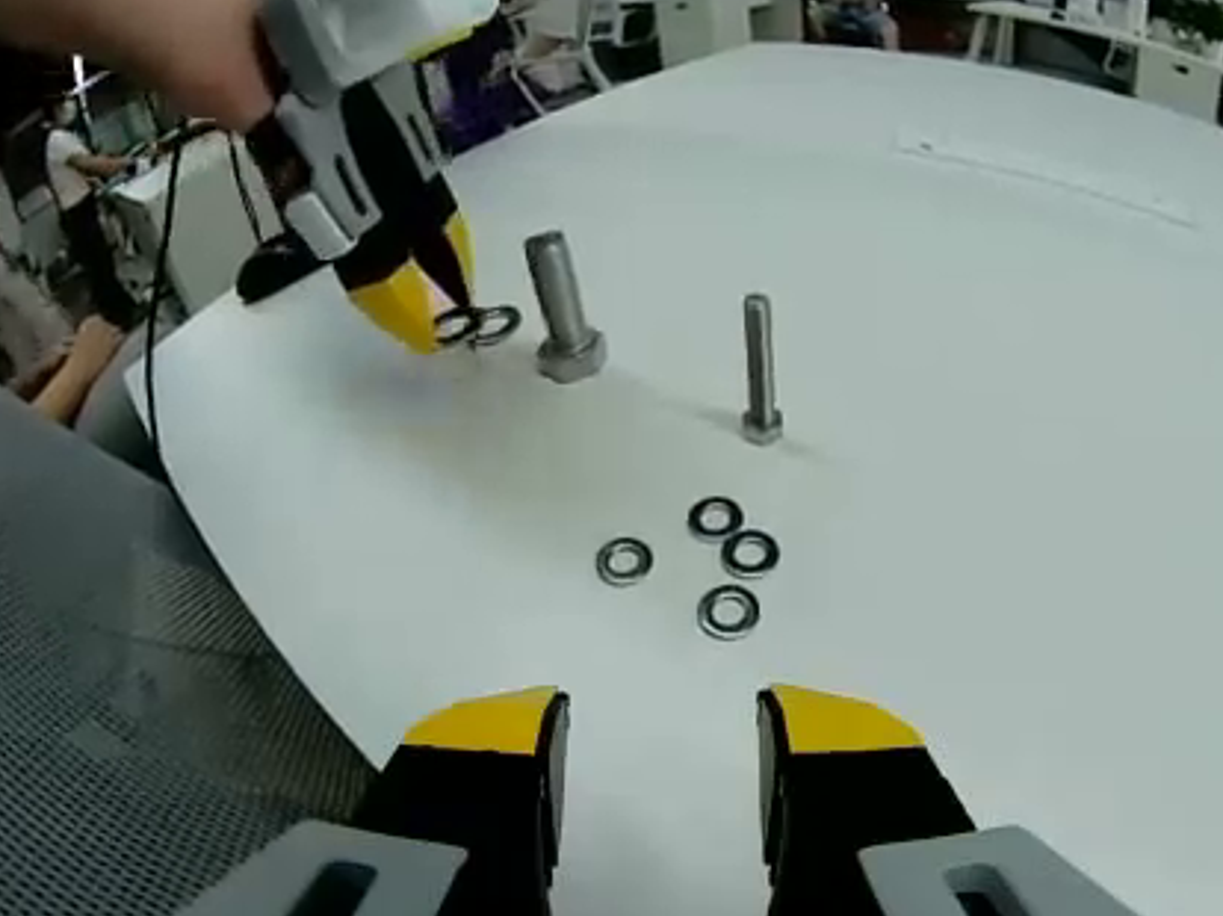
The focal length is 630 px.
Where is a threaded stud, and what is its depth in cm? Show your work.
Position in the image: (562, 305)
Opposite edges: (556, 230), (574, 380)
Size in the image = √((574 − 556)² + (380 − 230)²) = 151 px
Real size ≈ 7.1 cm
Depth = focal length × real size / size in the image = 630 × 7.1 / 151 = 29.6 cm
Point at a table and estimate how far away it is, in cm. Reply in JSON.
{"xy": [1070, 397], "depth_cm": 23.3}
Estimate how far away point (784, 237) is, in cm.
37.8
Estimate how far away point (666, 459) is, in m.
0.249
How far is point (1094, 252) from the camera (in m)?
0.323
